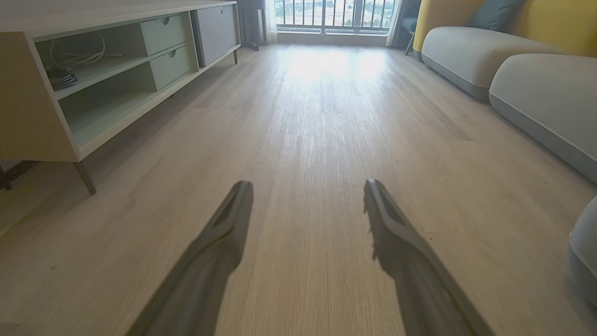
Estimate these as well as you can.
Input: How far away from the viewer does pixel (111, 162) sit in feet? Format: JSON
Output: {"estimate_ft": 3.7}
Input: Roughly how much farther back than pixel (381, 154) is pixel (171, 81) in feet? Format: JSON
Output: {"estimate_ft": 0.7}
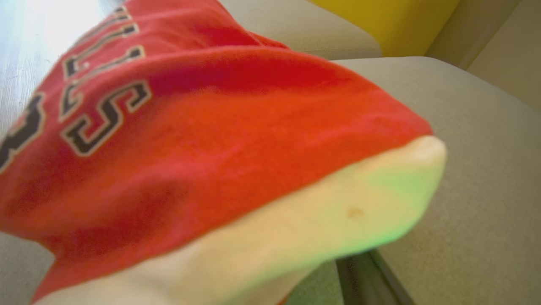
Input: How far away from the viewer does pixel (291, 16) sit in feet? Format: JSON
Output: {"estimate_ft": 2.1}
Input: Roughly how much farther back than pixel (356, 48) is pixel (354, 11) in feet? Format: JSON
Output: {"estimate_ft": 0.4}
